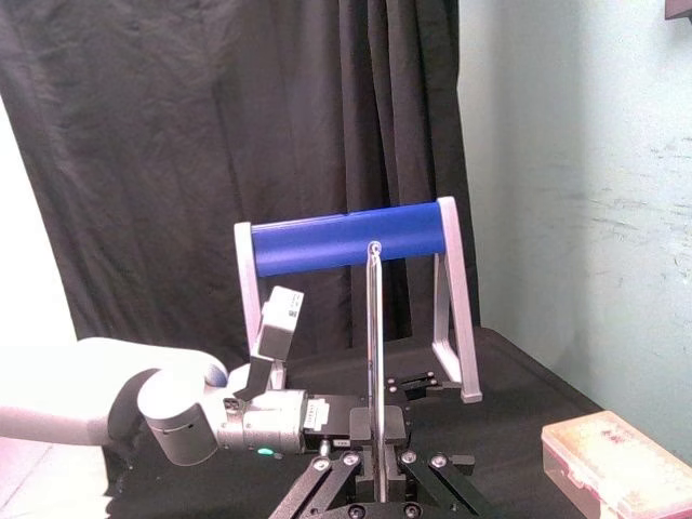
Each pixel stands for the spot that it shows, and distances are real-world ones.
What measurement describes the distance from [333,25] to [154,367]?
0.965 metres

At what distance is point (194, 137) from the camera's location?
1.226 m

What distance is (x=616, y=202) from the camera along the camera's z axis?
804mm

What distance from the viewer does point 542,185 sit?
102.1 cm

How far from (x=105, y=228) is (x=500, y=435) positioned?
1.303 m

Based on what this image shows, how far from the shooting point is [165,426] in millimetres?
367

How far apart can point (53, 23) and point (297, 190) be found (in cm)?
85.2

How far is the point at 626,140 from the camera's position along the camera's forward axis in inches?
29.86

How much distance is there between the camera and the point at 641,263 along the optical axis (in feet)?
2.528

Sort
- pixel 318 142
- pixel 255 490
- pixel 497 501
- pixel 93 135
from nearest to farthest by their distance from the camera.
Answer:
pixel 497 501, pixel 255 490, pixel 318 142, pixel 93 135

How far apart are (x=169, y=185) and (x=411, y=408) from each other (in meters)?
1.026

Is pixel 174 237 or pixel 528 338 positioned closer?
pixel 528 338

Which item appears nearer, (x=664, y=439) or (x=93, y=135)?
(x=664, y=439)

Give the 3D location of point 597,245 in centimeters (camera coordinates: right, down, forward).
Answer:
(51.0, -4.2, 87.3)

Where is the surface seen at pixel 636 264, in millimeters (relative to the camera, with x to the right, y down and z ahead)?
(532, -4, 785)

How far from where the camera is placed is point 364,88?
103.3 centimetres

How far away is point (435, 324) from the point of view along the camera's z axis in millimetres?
713
